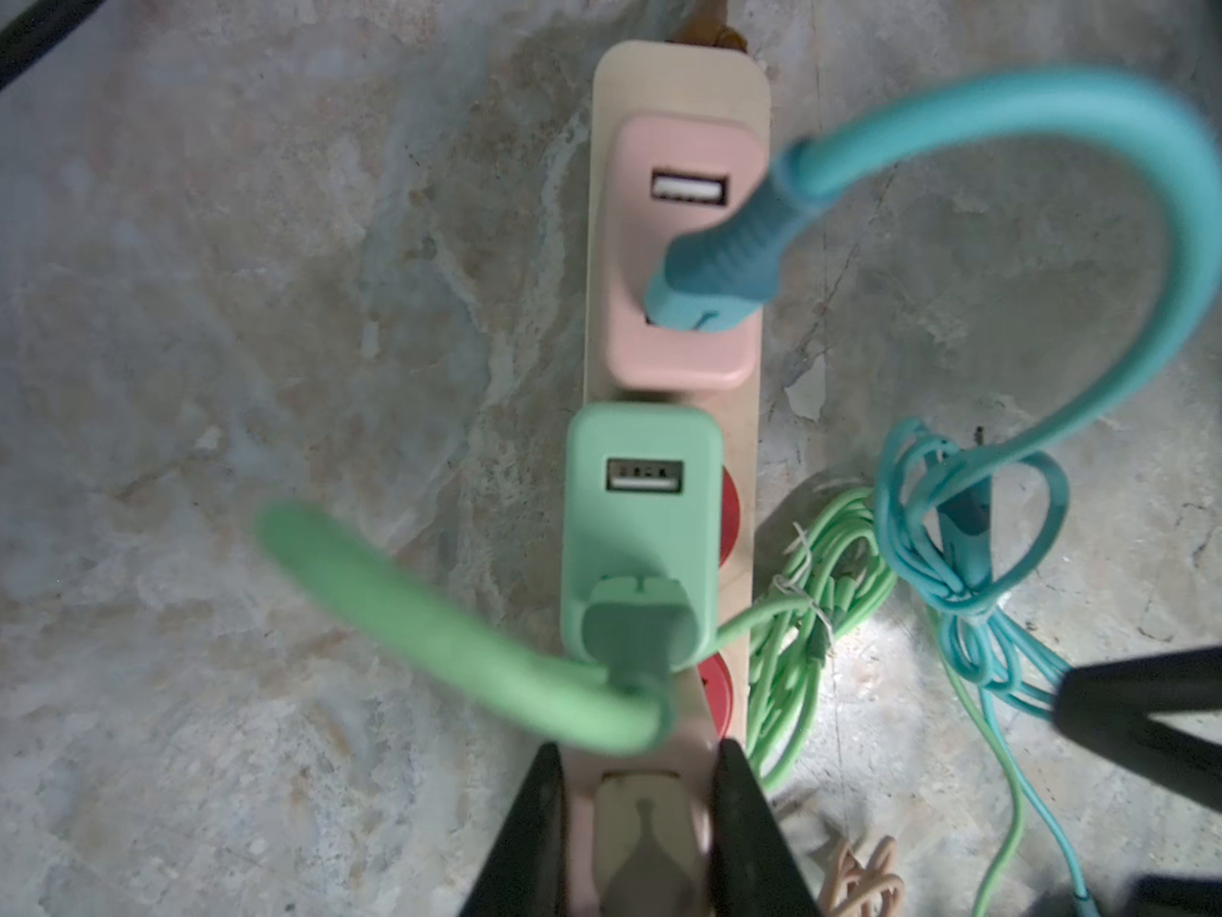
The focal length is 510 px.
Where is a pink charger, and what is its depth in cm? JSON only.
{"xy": [684, 166], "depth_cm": 12.0}
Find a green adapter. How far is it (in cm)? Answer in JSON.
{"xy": [644, 453], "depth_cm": 9.5}
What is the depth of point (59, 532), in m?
0.147
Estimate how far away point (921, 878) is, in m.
0.206
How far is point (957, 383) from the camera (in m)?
0.185
